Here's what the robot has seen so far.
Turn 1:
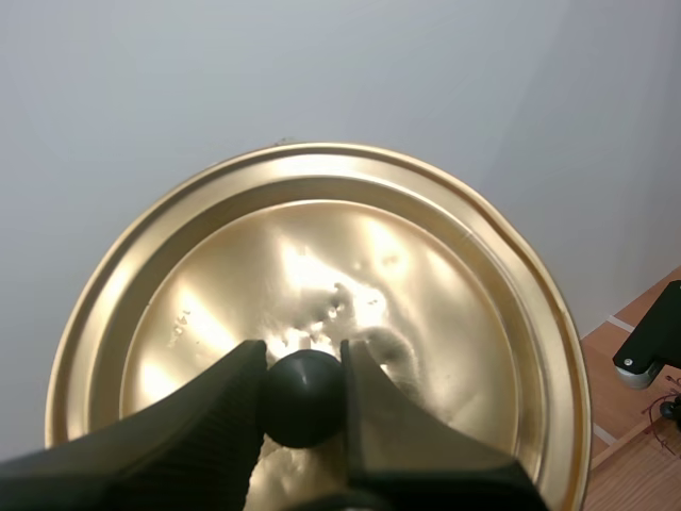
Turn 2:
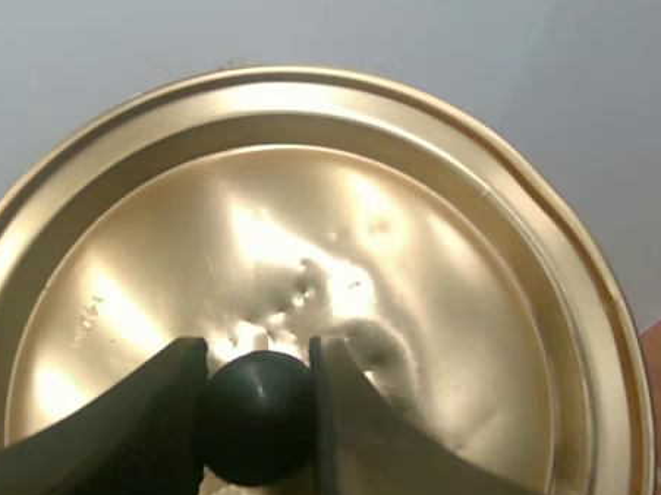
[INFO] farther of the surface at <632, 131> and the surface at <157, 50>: The surface at <632, 131>
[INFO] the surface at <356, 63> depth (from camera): 40.4 cm
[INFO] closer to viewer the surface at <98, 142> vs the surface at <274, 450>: The surface at <274, 450>
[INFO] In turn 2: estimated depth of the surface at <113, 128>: 15.0 cm
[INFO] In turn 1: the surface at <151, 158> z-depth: 33.4 cm
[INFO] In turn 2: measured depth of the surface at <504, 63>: 45.7 cm
